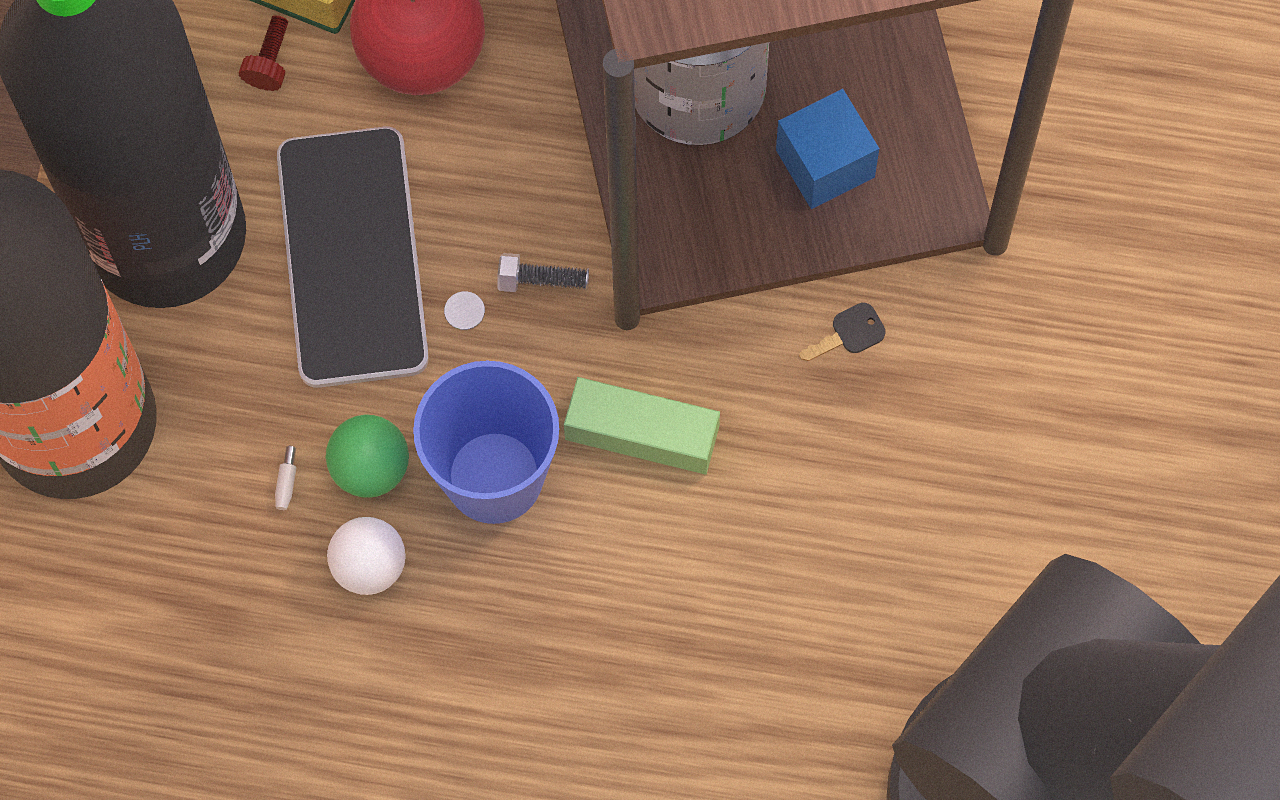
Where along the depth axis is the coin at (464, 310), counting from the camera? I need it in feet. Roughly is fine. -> 6
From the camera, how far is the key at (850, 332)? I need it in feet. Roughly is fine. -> 6
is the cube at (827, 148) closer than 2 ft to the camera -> no
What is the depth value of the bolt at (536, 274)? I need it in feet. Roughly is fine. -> 6
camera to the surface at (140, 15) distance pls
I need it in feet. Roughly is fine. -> 5
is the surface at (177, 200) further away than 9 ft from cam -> no
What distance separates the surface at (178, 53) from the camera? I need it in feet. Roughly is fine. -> 5
